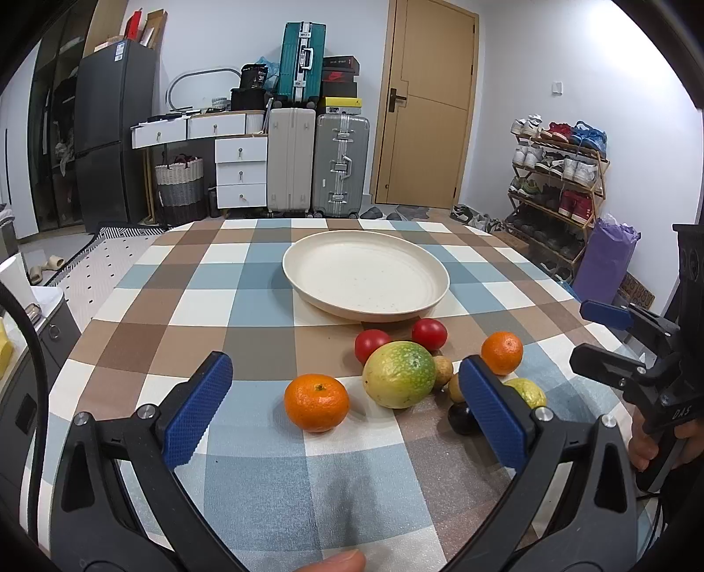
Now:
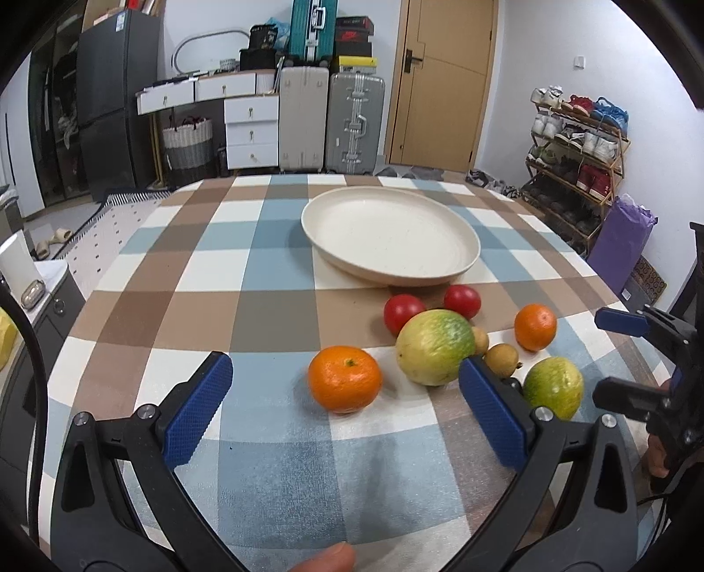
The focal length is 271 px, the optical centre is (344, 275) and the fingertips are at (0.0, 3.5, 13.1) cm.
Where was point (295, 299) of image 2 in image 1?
[276, 335]
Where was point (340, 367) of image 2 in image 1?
[310, 391]
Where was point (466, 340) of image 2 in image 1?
[424, 367]
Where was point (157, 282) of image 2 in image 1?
[151, 316]
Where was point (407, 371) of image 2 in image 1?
[372, 396]
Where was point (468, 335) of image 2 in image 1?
[426, 362]
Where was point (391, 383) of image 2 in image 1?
[360, 407]
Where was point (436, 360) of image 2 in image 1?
[395, 385]
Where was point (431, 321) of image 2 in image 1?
[391, 351]
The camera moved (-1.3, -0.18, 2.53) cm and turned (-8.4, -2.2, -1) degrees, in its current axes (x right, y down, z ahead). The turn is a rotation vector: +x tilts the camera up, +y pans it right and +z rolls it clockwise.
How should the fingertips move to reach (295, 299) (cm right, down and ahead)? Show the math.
Match in image 1: (276, 335)
Lens distortion: small
Corrected for the turn = (276, 335) rotated by (8.4, 2.2, 1) degrees = (288, 293)
Disparity in x = 288 - 295 = -7 px, too small to triangulate
Depth: about 22.1 cm
Right of the camera = (x - centre x) * depth / focal length = (295 - 344) * 22.1 / 271 = -4.0 cm
Down from the camera = (y - centre y) * depth / focal length = (299 - 275) * 22.1 / 271 = 2.0 cm
From the fingertips = (right, down, depth) - fingertips = (-4.0, 2.0, 22.1) - (0.0, 3.5, 13.1) = (-4.0, -1.5, 9.0) cm
Would the fingertips close on that exact spot? no
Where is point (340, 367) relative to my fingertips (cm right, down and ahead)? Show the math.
Match in image 1: (310, 391)
Lens distortion: too large to triangulate
Depth: about 13.8 cm
Right of the camera: about -0.2 cm
Down from the camera: about 4.9 cm
From the fingertips = (right, down, depth) - fingertips = (-0.2, 4.9, 13.8) - (0.0, 3.5, 13.1) = (-0.2, 1.4, 0.7) cm
Would the fingertips close on that exact spot? maybe
